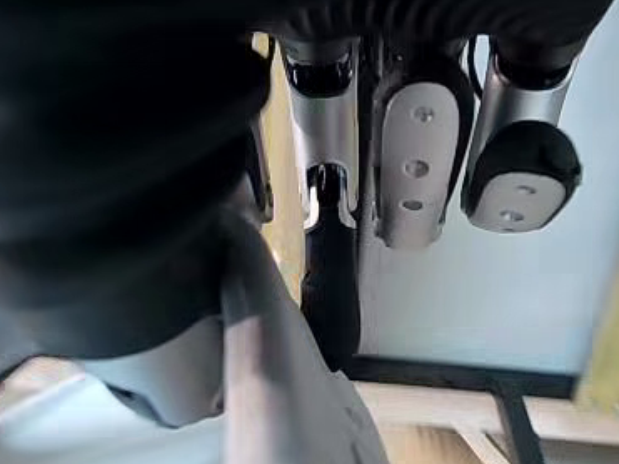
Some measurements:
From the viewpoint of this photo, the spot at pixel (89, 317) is 7 centimetres away.
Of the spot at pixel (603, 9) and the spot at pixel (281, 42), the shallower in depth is the spot at pixel (603, 9).
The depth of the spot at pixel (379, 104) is 10 centimetres.
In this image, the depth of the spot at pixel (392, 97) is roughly 9 centimetres.
